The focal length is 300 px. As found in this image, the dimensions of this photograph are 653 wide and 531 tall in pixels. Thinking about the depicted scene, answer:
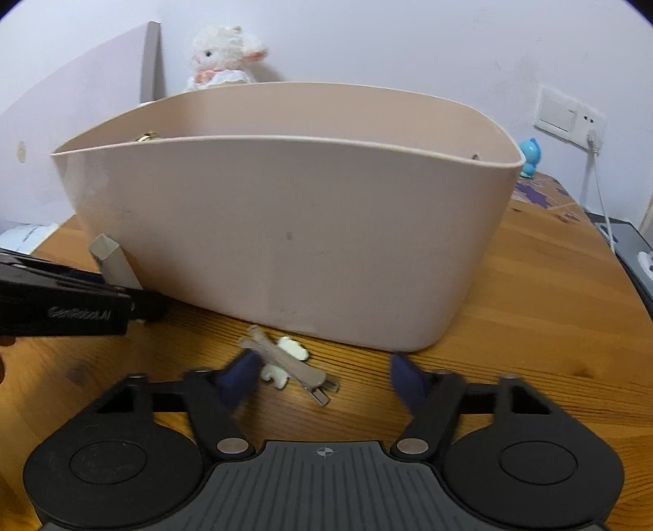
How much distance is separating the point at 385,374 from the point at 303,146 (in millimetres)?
126

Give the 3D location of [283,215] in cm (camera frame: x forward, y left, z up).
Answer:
(10.6, 1.5, 2.5)

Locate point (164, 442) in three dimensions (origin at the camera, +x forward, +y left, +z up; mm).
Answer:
(53, 35, -34)

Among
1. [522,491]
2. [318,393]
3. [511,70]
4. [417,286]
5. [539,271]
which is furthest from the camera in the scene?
[511,70]

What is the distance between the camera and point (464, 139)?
8.11 inches

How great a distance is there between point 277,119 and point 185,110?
10.5 centimetres

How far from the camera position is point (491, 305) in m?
0.202

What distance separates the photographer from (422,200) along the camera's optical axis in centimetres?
8.9

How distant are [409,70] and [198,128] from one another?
0.386 meters

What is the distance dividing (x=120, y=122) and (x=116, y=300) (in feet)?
0.657

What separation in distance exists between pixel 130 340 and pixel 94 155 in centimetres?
12.1

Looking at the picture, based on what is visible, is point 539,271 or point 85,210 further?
point 539,271

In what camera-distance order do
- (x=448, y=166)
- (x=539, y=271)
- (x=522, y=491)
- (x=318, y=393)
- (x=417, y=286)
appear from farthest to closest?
(x=539, y=271) > (x=318, y=393) > (x=417, y=286) > (x=448, y=166) > (x=522, y=491)

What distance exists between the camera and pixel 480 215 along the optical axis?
0.092m

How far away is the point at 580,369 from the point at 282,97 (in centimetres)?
34.6

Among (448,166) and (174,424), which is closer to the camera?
(448,166)

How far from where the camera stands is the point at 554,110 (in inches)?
14.90

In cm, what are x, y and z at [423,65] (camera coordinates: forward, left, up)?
(41.6, -17.2, 39.0)

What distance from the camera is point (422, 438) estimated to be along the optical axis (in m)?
0.061

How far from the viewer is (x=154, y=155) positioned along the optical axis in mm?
97

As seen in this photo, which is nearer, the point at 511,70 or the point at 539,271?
the point at 539,271

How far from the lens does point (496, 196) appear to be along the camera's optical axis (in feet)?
0.287

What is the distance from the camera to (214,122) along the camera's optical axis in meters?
0.281
